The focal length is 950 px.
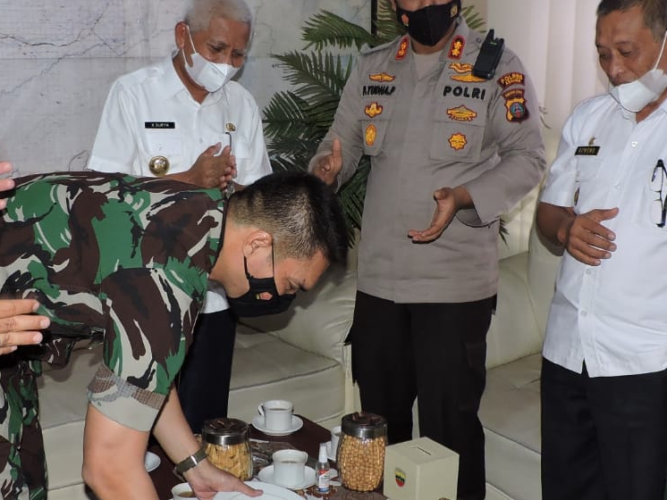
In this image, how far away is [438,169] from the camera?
8.72 feet

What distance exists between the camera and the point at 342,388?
11.2 feet

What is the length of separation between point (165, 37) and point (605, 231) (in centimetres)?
219

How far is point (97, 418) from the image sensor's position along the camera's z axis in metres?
1.44

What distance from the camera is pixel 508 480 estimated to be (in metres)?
2.83

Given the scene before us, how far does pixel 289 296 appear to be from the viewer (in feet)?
5.39

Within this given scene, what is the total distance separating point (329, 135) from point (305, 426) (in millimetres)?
857

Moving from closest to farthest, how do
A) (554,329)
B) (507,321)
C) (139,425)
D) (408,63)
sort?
(139,425) < (554,329) < (408,63) < (507,321)

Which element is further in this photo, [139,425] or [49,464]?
[49,464]

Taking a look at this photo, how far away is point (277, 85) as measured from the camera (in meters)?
4.11

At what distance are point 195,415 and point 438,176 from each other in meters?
0.98

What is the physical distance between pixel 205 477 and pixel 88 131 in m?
2.02

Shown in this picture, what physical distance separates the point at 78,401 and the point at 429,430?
42.3 inches

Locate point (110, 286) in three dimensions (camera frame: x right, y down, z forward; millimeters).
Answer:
(-351, 57, 1479)

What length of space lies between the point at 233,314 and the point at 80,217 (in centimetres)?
124

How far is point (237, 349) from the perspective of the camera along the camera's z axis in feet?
11.3

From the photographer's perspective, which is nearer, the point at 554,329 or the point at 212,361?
the point at 554,329

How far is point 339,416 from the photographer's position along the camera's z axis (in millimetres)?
3406

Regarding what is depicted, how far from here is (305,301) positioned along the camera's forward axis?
348cm

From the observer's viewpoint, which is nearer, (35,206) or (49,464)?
(35,206)

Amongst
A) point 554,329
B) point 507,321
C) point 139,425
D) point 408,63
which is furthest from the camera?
point 507,321

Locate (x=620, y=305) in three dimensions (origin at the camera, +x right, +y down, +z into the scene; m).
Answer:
(0.63, 0.12, 2.13)

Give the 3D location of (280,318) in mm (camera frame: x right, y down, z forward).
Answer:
(-199, 254, 3516)
